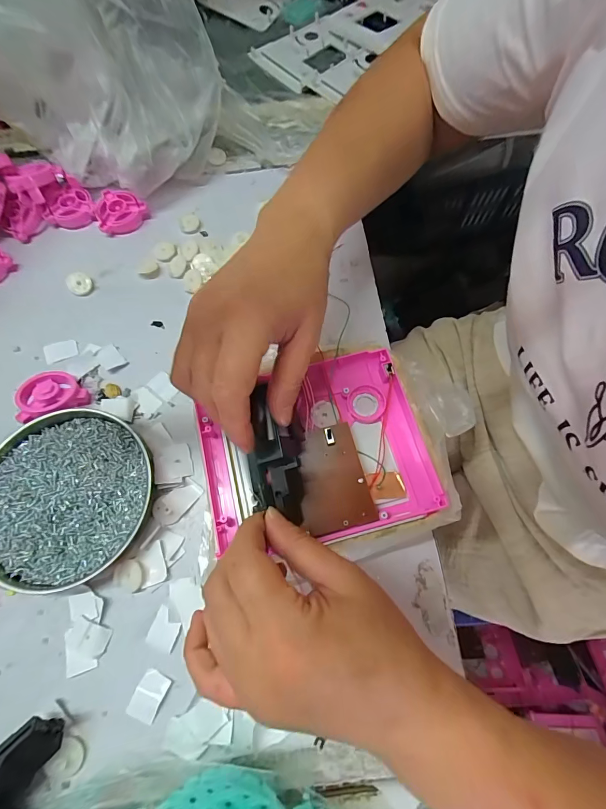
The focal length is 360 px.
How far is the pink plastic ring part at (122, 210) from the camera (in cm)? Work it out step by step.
Edge pixels: (95, 212), (149, 212)
Real size ≈ 6.1 cm
Size in the image = 149 - 95 = 54 px
Depth = focal length * real size / size in the image = 360 * 6.1 / 54 = 40.7 cm
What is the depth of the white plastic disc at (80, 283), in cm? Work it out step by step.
Edge pixels: (66, 284), (94, 284)
Real size ≈ 2.9 cm
Size in the image = 94 - 66 = 28 px
Depth = focal length * real size / size in the image = 360 * 2.9 / 28 = 37.3 cm
